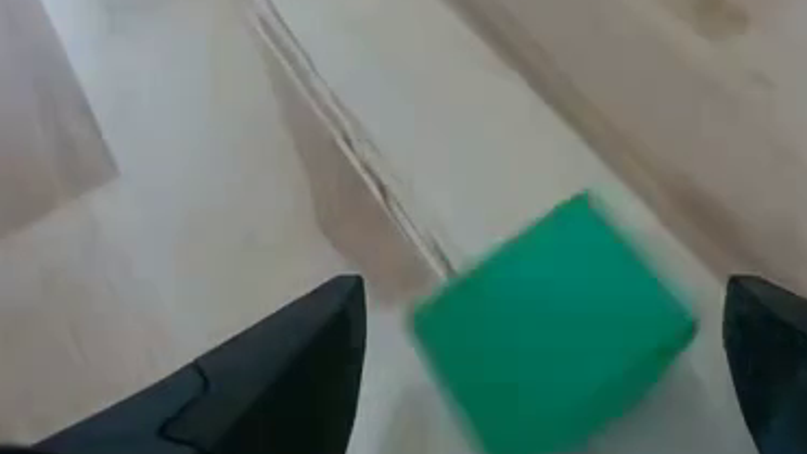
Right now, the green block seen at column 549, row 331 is 0.3 centimetres from the gripper tips.
